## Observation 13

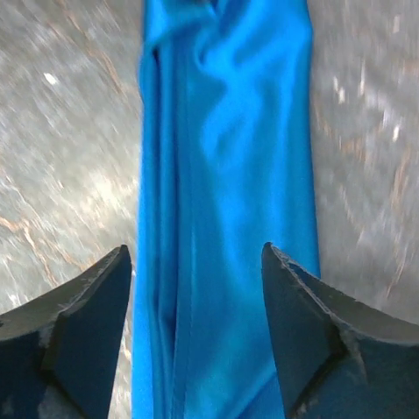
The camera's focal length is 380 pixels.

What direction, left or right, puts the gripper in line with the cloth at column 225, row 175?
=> Right
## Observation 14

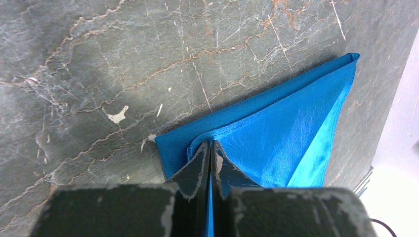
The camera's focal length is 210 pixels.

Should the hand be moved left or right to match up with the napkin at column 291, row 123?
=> Right
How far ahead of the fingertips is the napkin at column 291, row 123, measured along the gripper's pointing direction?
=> 4.9 cm
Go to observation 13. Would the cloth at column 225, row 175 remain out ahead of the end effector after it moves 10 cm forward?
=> No
